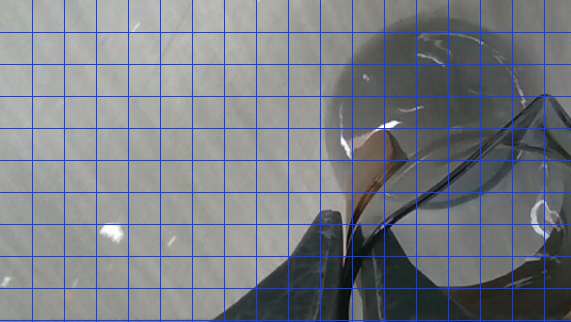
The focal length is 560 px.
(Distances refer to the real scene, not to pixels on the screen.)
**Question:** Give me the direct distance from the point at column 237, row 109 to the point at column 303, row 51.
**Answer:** 4cm

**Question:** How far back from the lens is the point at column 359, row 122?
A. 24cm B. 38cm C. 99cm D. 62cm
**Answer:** A

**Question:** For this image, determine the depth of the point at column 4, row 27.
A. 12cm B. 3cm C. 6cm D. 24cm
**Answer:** D

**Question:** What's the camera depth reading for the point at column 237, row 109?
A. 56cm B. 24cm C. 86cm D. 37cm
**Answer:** B

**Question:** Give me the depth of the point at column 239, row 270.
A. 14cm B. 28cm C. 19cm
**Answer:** B

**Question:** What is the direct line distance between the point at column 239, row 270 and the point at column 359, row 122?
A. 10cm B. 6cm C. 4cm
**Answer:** A

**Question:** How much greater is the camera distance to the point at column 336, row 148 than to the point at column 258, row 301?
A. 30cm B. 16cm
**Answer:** B

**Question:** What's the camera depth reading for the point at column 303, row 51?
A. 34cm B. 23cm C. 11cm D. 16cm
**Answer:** B

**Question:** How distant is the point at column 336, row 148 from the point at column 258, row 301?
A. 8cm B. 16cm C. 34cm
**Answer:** B

